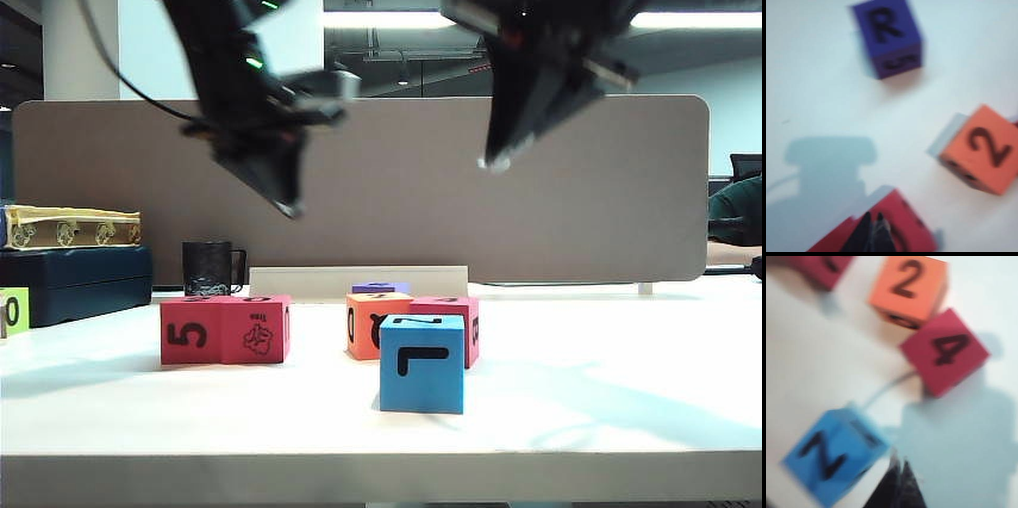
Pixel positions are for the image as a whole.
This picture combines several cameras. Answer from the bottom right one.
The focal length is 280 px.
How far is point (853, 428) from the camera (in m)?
0.218
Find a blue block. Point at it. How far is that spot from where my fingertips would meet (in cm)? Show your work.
Where the fingertips would meet: pixel (900, 468), depth ~ 9.6 cm
Blue block: pixel (834, 455), depth ~ 20.3 cm
Forward = object depth - fingertip depth = 20.3 - 9.6 = 10.7 cm
Right of the fingertips ~ -5.8 cm
Down from the fingertips ~ 3.3 cm
Straight-line distance = sqrt(forward**2 + right**2 + down**2) = sqrt(10.7**2 + (-5.8)**2 + 3.3**2) = 12.6 cm
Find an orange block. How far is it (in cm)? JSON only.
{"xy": [908, 285], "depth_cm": 22.2}
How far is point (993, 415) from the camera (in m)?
0.244
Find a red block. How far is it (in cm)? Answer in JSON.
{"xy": [945, 350], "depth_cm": 20.9}
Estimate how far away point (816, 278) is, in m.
0.261
